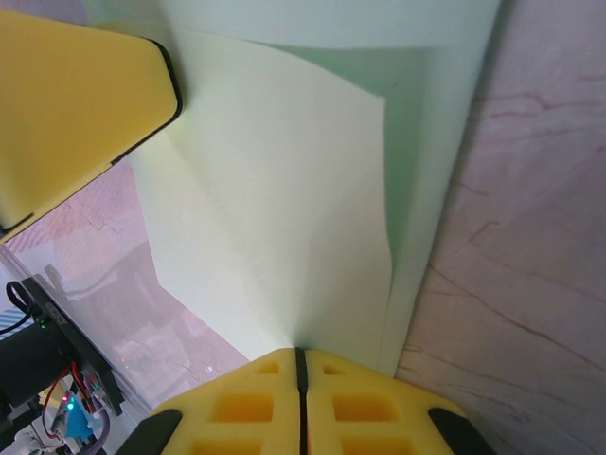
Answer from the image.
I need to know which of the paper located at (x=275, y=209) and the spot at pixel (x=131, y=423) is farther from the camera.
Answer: the spot at pixel (x=131, y=423)
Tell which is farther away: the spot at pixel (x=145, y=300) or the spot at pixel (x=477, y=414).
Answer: the spot at pixel (x=145, y=300)
